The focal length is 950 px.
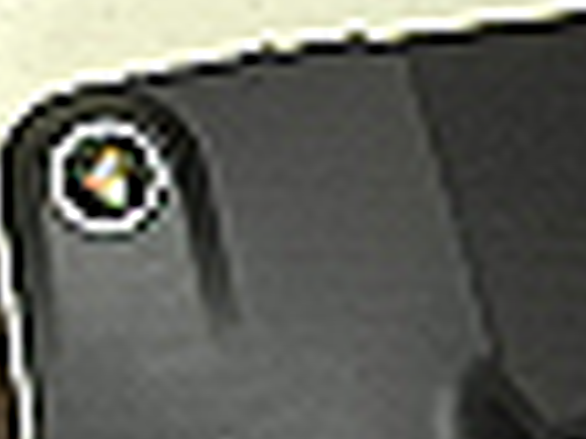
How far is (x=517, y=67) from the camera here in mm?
581

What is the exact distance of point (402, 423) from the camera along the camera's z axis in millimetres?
475

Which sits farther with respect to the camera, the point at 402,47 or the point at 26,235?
the point at 402,47

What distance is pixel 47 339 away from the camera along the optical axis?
1.496ft

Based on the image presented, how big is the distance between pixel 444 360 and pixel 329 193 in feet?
0.34

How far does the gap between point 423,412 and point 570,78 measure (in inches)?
9.44

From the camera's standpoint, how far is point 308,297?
482mm

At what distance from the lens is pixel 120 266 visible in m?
0.47

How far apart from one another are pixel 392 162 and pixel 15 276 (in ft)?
0.64

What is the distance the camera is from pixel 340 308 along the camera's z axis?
484 mm

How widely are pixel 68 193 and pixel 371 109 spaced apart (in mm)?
162

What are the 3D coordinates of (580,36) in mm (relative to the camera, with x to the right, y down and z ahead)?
(188, -119, 599)

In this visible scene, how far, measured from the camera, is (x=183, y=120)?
483 mm

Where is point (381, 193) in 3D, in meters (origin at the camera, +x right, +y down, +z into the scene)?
(0.047, -0.014, 0.501)

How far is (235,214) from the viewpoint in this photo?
485mm

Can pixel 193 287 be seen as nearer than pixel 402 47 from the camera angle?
Yes

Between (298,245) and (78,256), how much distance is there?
0.11m

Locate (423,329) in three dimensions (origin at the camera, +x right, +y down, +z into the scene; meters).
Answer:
(0.067, 0.055, 0.487)

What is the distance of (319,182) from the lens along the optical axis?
497 millimetres
